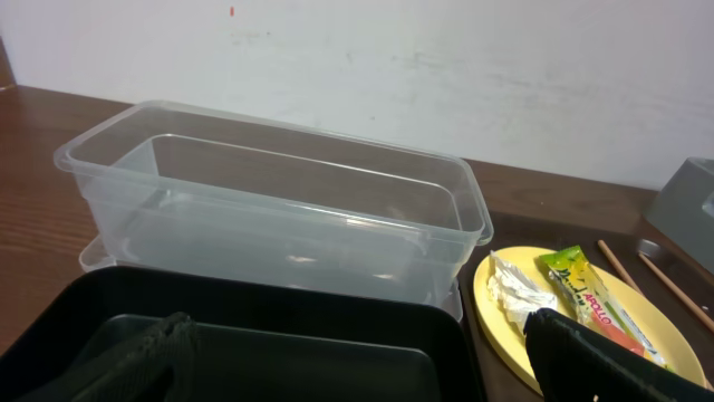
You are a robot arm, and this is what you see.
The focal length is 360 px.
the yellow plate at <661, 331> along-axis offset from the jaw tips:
16.7 cm
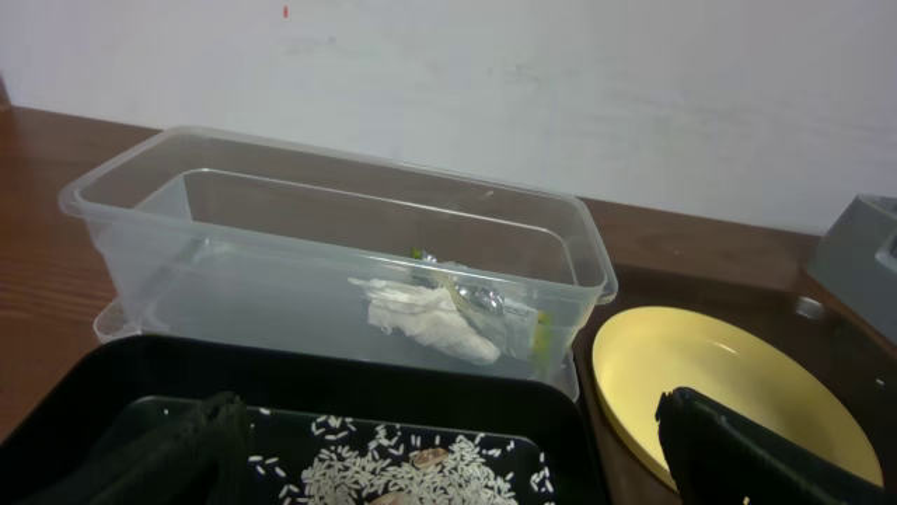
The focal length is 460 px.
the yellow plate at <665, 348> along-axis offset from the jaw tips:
22.6 cm
